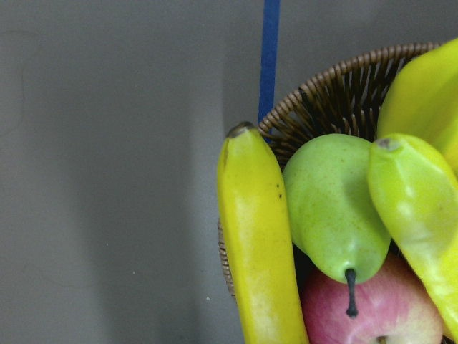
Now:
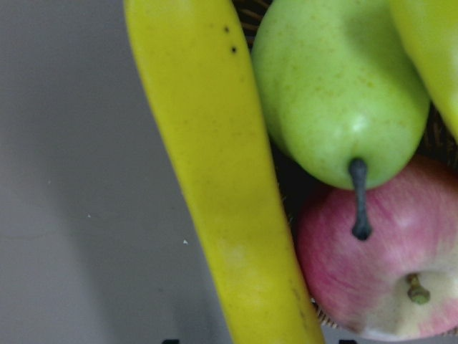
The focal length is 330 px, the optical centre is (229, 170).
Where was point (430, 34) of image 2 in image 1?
[389, 216]
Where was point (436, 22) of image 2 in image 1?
[392, 212]
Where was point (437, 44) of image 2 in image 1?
[393, 220]
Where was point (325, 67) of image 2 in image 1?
[332, 211]
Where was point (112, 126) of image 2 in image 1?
[165, 207]
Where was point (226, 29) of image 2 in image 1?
[277, 185]
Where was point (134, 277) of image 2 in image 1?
[161, 325]
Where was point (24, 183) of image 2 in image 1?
[85, 244]
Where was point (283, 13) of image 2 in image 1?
[306, 167]
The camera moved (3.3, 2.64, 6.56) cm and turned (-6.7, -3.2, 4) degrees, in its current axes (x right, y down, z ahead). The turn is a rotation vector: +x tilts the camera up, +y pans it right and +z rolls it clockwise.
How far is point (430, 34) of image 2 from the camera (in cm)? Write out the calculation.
Same point in image 1: (389, 216)
Lens distortion: small
Corrected for the turn = (389, 216) rotated by (6.7, 3.2, -4) degrees = (413, 166)
Parallax in y = 166 − 34 = 132 px
Pixels from centre = 166 − 170 = -4 px
Depth = (focal length × move down − pixels from centre × move ahead) ÷ parallax = (330 × 2.64 − (-4) × 6.56) ÷ 132 = (871.2 − (-26.24)) ÷ 132 = 897.44 ÷ 132 = 6.8 cm
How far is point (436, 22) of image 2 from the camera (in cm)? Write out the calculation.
Same point in image 1: (392, 212)
Lens distortion: small
Corrected for the turn = (392, 212) rotated by (6.7, 3.2, -4) degrees = (416, 162)
Parallax in y = 162 − 22 = 140 px
Pixels from centre = 162 − 170 = -8 px
Depth = (focal length × move down − pixels from centre × move ahead) ÷ parallax = (330 × 2.64 − (-8) × 6.56) ÷ 140 = (871.2 − (-52.48)) ÷ 140 = 923.68 ÷ 140 = 6.6 cm
